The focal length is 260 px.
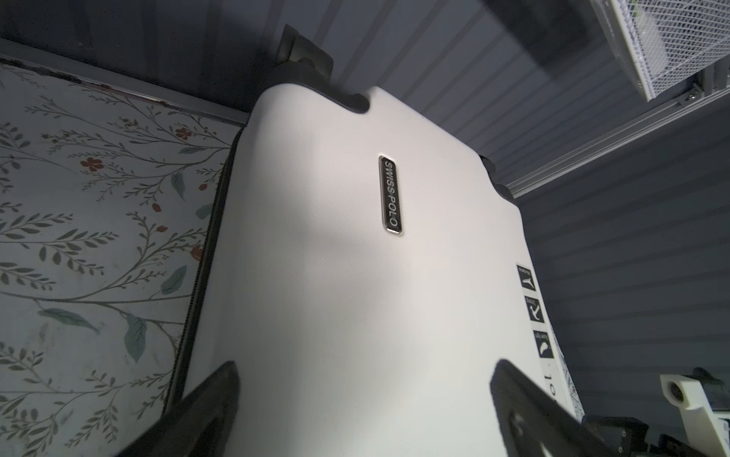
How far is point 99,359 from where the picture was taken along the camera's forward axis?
21.7 centimetres

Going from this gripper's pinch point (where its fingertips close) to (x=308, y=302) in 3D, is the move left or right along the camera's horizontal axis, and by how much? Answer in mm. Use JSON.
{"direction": "left", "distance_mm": 30}

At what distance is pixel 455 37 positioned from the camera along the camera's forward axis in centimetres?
35.9

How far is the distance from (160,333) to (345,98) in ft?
0.87

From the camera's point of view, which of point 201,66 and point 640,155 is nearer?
point 201,66

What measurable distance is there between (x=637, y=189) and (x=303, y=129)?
0.85 metres

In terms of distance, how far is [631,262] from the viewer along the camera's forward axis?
635 mm

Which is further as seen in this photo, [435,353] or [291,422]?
[435,353]

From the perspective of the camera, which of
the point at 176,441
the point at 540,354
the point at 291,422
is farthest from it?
the point at 540,354

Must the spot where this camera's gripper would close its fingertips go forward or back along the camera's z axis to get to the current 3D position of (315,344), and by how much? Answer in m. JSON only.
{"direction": "forward", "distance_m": 0.037}

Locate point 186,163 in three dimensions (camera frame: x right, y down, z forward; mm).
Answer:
(-217, -74, 310)

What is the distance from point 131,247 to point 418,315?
11.11 inches

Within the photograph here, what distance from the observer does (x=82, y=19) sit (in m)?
0.27

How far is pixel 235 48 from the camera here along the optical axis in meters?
0.32

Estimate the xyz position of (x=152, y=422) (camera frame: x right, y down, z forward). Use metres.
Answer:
(-0.185, 0.156, 0.221)

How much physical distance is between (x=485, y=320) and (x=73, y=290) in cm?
35.1

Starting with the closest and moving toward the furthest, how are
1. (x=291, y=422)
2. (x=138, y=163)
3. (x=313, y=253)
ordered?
1. (x=291, y=422)
2. (x=313, y=253)
3. (x=138, y=163)

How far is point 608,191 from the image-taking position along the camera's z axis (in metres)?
0.68

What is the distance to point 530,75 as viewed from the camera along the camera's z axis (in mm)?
445

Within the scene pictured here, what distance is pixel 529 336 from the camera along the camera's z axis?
22.4cm

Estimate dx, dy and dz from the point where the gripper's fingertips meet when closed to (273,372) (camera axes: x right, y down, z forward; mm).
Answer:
(-42, 11, 24)

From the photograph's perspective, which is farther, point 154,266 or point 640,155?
point 640,155

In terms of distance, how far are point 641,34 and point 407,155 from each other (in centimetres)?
30.6

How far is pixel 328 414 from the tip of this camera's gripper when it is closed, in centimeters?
4.8

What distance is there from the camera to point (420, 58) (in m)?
0.38

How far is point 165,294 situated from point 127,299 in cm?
2.8

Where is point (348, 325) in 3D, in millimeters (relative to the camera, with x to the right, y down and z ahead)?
(-9, 51, 145)
